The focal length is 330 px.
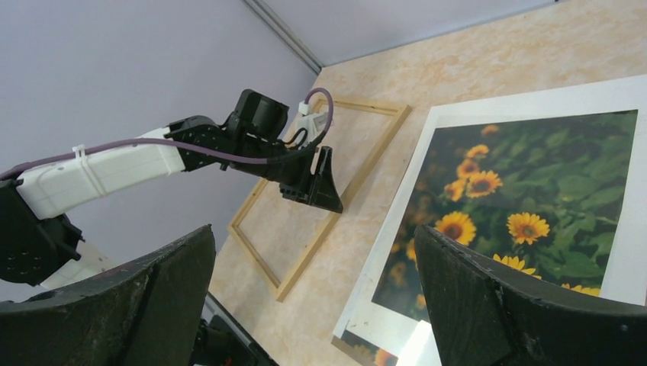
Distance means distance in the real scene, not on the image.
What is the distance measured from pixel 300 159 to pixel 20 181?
0.35 m

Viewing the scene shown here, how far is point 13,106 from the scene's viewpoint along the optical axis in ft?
2.09

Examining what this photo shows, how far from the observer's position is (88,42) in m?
0.70

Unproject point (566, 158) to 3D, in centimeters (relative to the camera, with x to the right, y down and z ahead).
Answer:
(29.1, -3.2, 39.1)

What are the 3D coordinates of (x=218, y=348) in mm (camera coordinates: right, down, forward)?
(-193, 298, 599)

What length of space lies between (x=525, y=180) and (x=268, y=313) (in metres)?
0.48

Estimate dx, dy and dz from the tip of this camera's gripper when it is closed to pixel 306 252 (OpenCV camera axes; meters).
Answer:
(-0.029, 0.104, 0.469)

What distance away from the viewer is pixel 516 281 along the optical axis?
84mm

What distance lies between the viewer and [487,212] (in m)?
0.42

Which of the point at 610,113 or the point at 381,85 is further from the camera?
the point at 381,85

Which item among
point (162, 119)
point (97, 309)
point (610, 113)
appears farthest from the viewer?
point (162, 119)

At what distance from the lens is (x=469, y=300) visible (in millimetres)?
95

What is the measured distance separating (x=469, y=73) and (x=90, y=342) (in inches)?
24.95

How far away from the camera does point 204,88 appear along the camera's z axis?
85.5 centimetres

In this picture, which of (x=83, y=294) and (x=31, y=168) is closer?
(x=83, y=294)

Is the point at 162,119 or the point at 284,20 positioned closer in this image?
the point at 162,119

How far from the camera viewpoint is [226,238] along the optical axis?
0.87 m

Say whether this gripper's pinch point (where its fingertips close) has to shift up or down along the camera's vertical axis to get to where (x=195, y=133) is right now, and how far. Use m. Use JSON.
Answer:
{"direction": "up", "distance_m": 0.091}

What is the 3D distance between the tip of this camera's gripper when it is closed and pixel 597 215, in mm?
350

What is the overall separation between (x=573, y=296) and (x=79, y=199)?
50.5 cm

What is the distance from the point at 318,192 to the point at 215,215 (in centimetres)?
46.3

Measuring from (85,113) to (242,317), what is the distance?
55.2 cm

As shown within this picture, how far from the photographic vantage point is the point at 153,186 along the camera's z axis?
0.81 m

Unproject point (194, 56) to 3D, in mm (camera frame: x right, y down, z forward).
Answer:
(-328, -328, 830)

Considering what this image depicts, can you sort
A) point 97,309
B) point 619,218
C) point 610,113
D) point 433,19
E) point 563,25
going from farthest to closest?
1. point 433,19
2. point 563,25
3. point 610,113
4. point 619,218
5. point 97,309

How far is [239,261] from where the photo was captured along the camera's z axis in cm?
77.3

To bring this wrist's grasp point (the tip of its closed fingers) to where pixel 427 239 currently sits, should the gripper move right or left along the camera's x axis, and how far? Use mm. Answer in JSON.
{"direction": "right", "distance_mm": 46}
